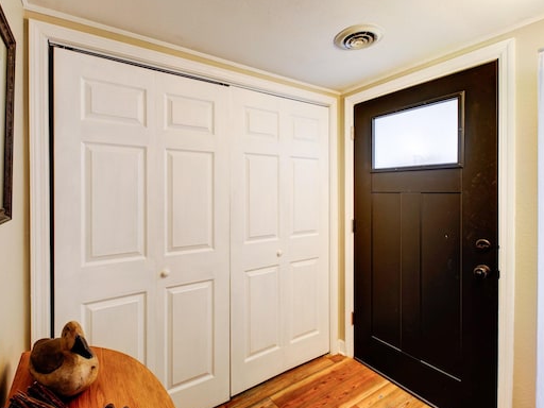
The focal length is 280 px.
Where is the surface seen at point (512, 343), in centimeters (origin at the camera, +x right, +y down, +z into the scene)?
(123, 72, 151)

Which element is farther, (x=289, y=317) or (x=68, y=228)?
(x=289, y=317)

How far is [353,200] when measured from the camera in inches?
91.2

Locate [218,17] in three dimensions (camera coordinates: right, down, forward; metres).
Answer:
(-0.26, -0.91, 1.35)

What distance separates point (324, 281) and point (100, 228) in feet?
5.53

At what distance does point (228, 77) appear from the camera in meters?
1.78

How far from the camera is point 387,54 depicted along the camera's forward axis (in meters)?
1.75

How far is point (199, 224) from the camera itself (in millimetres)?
1704

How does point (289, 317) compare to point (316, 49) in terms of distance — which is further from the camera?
point (289, 317)

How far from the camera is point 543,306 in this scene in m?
1.44

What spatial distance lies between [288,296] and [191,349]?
0.78 meters

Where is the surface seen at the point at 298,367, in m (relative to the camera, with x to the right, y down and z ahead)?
(0.20, 1.27, 2.22)

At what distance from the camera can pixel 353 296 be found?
233 cm

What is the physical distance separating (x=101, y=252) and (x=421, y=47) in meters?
2.11

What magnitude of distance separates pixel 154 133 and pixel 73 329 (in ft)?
3.44

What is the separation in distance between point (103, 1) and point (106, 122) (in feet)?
1.74

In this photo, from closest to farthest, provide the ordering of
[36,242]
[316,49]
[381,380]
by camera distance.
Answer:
[36,242]
[316,49]
[381,380]

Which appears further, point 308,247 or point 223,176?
point 308,247

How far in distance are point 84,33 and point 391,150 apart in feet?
6.44

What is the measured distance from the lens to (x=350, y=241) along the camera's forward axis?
7.63 ft

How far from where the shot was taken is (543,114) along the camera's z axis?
1.42 metres

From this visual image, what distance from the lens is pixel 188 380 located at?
1.69 meters

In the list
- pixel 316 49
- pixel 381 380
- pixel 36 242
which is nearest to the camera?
pixel 36 242
